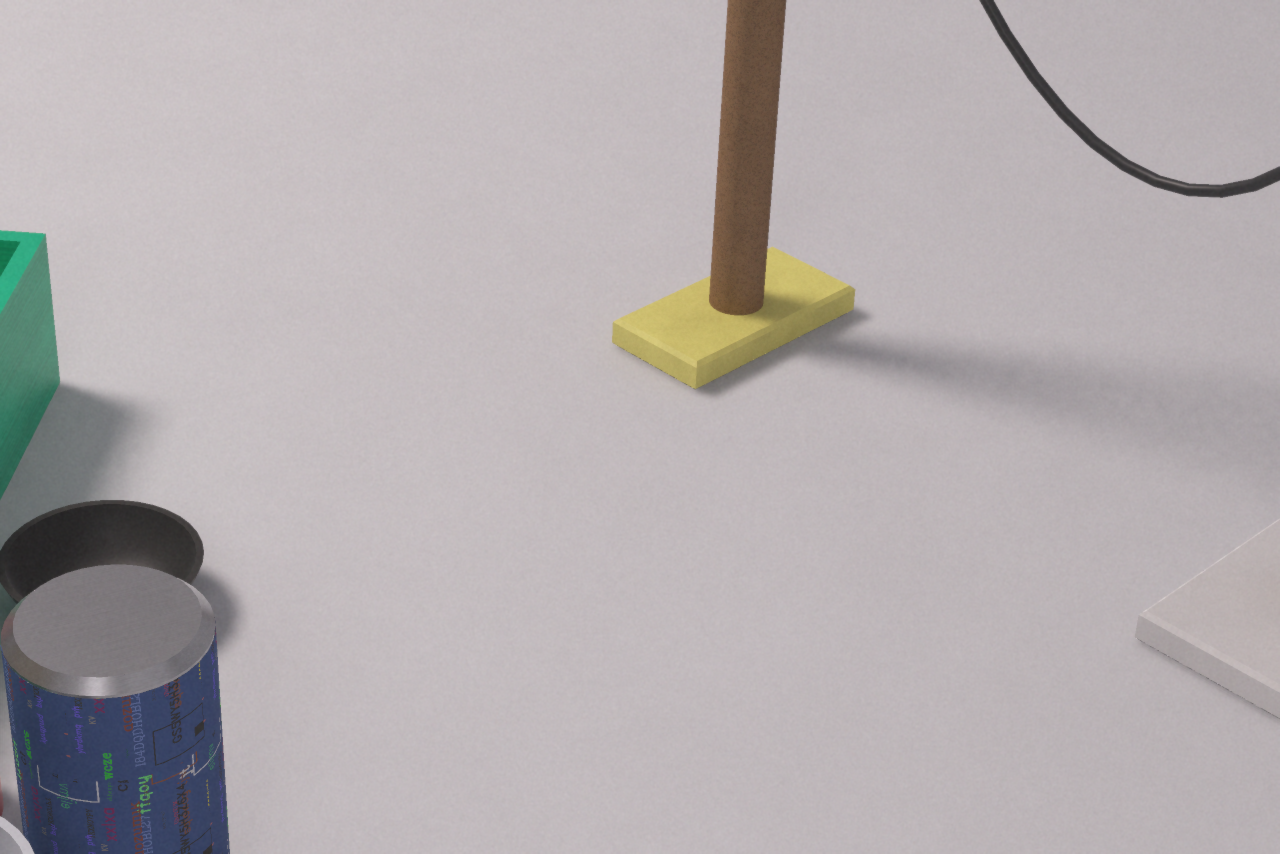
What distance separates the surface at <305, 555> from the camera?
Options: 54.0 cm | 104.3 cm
104.3 cm
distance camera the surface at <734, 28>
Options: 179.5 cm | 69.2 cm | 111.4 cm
111.4 cm
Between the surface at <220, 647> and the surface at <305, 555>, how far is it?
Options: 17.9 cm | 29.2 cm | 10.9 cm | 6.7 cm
6.7 cm
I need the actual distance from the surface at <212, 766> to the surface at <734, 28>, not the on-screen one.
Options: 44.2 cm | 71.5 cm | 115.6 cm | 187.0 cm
44.2 cm
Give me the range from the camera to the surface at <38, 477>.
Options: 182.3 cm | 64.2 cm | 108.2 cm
108.2 cm
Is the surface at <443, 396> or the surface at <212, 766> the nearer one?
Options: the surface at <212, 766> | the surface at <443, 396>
the surface at <212, 766>
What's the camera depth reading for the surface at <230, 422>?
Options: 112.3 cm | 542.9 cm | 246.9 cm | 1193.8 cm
112.3 cm
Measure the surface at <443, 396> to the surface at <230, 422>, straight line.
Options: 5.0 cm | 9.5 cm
9.5 cm
